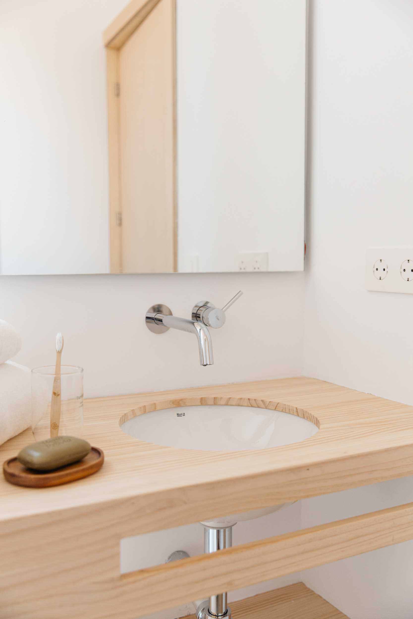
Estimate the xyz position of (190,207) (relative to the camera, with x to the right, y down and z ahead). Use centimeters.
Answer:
(-3, -22, 112)

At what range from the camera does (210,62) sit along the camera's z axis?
3.72 feet

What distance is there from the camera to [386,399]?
1.05 m

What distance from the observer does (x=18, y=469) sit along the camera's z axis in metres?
0.62

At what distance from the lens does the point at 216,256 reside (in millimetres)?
1166

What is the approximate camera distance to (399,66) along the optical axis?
3.24ft

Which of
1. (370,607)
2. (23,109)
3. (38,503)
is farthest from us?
(370,607)

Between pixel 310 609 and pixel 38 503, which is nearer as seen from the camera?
pixel 38 503

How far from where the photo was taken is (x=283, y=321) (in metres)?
1.27

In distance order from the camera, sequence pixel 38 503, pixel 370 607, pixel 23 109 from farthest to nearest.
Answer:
pixel 370 607 → pixel 23 109 → pixel 38 503

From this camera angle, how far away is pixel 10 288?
976 mm

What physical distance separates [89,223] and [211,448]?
513mm

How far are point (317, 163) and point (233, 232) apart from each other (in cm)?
27

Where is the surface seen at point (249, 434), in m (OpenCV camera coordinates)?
(0.09, 0.26, 1.05)

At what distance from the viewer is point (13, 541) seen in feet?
1.73

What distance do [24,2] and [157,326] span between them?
2.17ft

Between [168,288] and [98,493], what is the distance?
60 centimetres

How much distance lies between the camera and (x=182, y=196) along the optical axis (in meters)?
1.11

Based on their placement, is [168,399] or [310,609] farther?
[310,609]

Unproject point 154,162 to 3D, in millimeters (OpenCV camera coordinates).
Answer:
(-108, -307, 1069)

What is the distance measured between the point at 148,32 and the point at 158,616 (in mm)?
1288

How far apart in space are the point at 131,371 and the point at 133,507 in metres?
0.53
